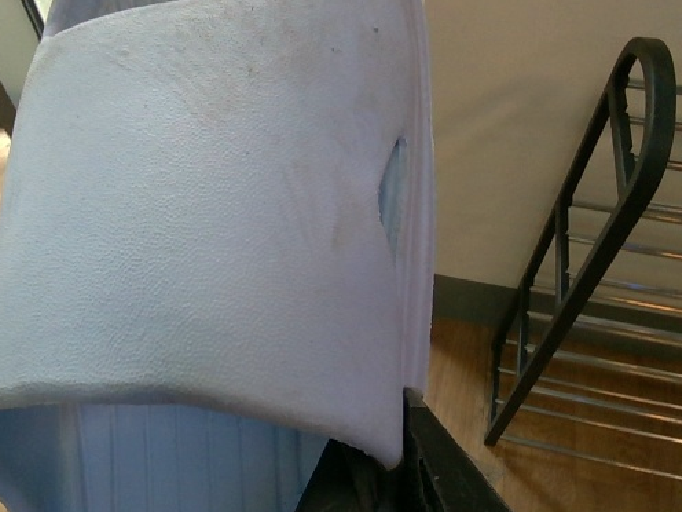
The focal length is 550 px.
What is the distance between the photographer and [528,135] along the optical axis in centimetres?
56.2

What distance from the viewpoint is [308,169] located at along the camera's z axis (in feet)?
0.267

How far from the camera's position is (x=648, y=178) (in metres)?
0.372

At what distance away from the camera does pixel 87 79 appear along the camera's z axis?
8.7 centimetres

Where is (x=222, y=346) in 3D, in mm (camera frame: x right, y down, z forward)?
(-14, 11, 65)

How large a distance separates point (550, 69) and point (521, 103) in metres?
0.041

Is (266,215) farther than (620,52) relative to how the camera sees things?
No

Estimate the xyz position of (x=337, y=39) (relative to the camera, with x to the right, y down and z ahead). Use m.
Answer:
(-0.001, -0.036, 0.093)

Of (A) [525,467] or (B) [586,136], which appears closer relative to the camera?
(B) [586,136]

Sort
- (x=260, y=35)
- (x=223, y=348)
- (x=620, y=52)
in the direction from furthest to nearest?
(x=620, y=52)
(x=260, y=35)
(x=223, y=348)

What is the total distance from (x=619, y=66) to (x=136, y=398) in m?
0.499

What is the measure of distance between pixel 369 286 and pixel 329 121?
1.05 inches

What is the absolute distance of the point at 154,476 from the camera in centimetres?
11.8

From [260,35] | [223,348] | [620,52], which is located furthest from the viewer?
[620,52]

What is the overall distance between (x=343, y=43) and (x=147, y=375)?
2.46 inches

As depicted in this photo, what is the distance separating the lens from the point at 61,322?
0.068 meters

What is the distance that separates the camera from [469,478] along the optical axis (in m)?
0.071

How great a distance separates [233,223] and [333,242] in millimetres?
14

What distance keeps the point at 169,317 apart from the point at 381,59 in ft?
0.201

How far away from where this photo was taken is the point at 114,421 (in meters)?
0.119

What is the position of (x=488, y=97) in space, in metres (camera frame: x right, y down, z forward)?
(0.143, -0.153, 0.542)

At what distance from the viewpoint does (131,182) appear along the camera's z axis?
75 millimetres

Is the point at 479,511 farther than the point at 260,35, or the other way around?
the point at 260,35
